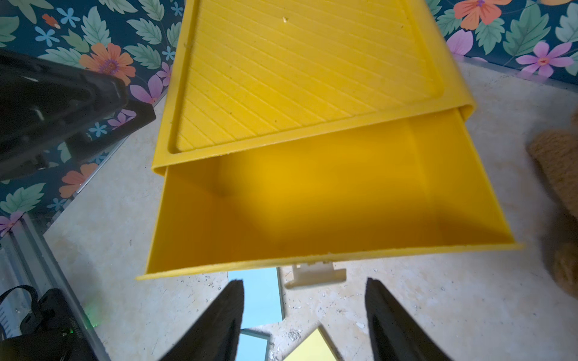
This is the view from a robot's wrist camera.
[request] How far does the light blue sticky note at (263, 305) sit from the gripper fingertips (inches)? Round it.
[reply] 9 inches
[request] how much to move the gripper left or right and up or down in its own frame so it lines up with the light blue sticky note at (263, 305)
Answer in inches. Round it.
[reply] left 2 inches, down 7 inches
